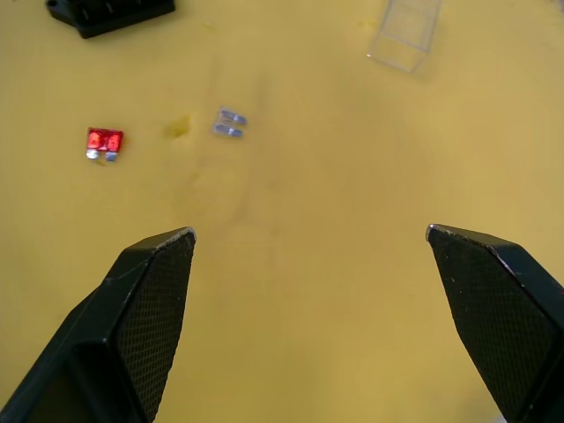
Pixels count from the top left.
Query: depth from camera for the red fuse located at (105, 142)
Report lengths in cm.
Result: 18.9 centimeters
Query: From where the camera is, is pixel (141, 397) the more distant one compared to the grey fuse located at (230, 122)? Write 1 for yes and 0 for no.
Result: 0
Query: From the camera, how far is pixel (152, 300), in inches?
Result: 2.8 inches
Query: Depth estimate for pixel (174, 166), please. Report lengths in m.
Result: 0.191 meters
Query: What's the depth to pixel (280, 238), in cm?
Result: 18.2 centimeters
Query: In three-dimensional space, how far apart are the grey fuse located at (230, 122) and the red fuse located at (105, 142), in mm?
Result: 70 millimeters
